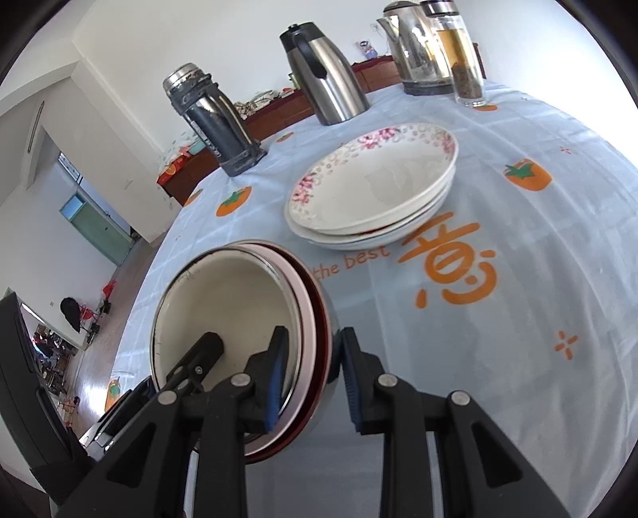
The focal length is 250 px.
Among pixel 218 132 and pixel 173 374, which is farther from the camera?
pixel 218 132

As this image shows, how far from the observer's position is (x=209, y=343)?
0.14 meters

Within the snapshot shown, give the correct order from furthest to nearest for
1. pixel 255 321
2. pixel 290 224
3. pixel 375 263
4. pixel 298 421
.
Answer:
pixel 290 224, pixel 375 263, pixel 255 321, pixel 298 421

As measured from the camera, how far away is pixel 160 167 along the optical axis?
2.21 m

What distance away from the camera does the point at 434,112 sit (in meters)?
0.33

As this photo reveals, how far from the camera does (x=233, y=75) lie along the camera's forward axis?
5.877 feet

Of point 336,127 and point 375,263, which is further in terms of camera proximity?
point 336,127

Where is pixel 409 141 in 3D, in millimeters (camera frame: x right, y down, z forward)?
(108, -146, 228)

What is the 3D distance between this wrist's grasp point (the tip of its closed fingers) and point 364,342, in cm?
5.1

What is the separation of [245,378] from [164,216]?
12.731 ft

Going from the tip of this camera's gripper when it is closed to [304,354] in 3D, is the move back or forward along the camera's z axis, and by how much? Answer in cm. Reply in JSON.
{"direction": "back", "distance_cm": 3.4}

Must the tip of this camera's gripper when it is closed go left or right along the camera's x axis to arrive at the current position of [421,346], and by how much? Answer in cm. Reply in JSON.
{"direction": "right", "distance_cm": 7.0}

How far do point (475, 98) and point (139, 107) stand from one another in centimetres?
332.0

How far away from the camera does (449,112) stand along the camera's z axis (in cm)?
30.1

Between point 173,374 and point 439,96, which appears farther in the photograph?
point 439,96

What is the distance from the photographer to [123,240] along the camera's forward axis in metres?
4.76

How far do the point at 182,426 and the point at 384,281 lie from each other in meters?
0.17

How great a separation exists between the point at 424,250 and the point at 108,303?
5168mm

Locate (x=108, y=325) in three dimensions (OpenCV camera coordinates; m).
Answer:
(-3.406, 0.888, 2.969)

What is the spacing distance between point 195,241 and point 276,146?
0.33 metres

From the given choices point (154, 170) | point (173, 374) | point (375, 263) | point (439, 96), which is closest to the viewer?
point (173, 374)

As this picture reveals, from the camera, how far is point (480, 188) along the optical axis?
0.612ft

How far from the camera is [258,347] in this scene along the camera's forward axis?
0.15 m

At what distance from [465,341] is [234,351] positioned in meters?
0.15

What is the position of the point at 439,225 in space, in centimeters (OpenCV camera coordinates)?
(11.0, -4.1, 18.8)

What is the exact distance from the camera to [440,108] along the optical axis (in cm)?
32.4

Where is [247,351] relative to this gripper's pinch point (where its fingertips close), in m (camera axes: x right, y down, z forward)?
(-0.044, 0.016, 0.023)
